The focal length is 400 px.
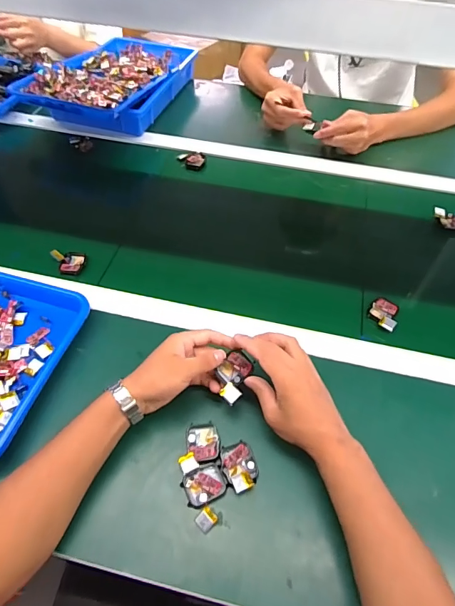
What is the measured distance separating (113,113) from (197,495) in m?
0.67

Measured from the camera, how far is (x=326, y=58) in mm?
986

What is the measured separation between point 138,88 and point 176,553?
0.81 m

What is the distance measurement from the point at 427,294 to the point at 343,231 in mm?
346

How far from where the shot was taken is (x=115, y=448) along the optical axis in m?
0.46

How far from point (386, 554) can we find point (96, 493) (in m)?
0.29

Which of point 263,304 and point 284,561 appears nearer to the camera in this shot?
point 284,561

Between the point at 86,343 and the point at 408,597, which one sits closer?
the point at 408,597

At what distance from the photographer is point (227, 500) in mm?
444

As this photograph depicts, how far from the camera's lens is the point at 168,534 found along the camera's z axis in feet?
1.39

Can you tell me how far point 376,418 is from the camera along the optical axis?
0.50m

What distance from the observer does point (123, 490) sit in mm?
444

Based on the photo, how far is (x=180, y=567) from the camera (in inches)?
15.98

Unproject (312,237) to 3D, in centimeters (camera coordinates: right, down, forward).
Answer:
(26.3, -20.4, 124.2)

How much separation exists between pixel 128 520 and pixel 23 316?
31.3 cm

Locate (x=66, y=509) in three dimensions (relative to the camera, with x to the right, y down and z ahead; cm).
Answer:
(-16.5, 21.1, 41.2)

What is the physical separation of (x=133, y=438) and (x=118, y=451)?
0.84 inches

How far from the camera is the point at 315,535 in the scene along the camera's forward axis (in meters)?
0.42

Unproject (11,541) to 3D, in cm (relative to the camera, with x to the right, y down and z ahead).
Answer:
(-20.0, 22.0, 37.1)

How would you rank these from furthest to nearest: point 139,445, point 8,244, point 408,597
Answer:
point 8,244 → point 139,445 → point 408,597

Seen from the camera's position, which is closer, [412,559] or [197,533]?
[412,559]

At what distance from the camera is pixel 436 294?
3.123 feet

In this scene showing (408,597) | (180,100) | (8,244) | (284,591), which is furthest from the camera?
(180,100)
